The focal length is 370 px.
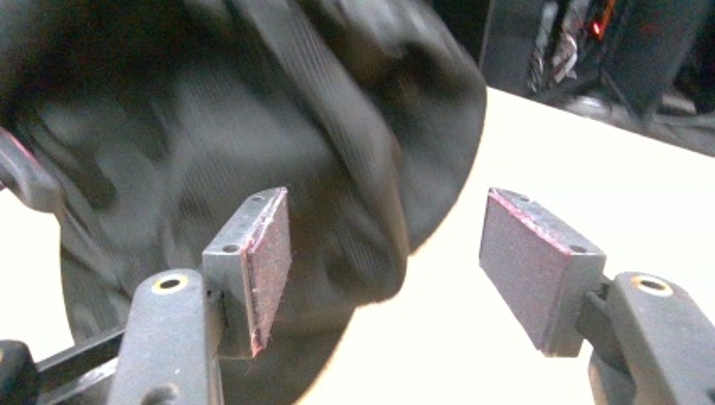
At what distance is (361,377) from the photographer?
0.773ft

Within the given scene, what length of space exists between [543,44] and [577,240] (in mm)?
1863

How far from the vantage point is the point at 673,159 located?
0.371 meters

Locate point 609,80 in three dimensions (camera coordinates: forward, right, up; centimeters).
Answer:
(151.6, 105.3, 50.8)

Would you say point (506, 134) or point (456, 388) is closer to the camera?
point (456, 388)

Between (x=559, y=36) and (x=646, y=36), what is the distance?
37.4cm

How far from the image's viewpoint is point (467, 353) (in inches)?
9.49

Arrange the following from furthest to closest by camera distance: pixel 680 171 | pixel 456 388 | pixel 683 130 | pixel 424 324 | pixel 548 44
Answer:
pixel 548 44 → pixel 683 130 → pixel 680 171 → pixel 424 324 → pixel 456 388

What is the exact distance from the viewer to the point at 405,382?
0.231 m

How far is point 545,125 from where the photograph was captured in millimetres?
438

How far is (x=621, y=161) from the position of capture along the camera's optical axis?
0.379 metres

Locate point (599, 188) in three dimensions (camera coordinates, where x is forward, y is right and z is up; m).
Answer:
(0.350, 0.233, 0.013)

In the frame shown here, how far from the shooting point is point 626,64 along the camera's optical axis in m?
1.404

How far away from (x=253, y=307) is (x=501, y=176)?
13.64 inches

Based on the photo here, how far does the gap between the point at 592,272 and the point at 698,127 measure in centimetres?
180.5

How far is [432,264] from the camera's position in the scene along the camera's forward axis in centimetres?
29.8

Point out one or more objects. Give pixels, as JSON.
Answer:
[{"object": "cap", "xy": [253, 127]}]

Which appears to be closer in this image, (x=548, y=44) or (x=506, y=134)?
(x=506, y=134)
